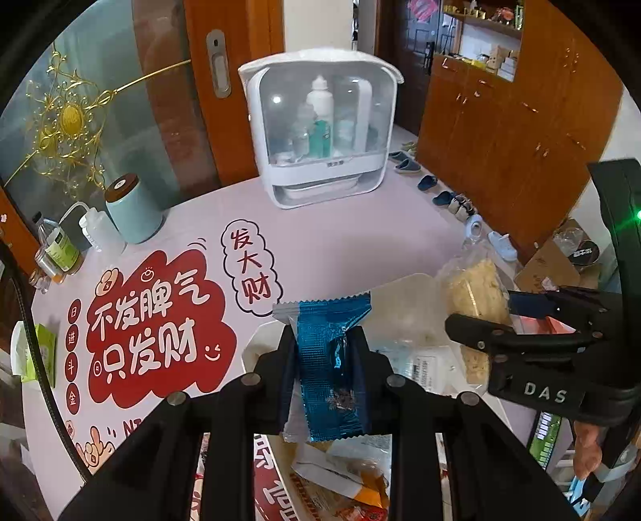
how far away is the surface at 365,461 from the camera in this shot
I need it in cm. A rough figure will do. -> about 19 cm
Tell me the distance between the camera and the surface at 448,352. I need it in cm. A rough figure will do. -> about 27 cm
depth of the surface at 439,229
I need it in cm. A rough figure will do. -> about 46 cm
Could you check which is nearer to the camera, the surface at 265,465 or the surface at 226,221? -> the surface at 265,465
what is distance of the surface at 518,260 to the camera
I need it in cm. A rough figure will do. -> about 131 cm
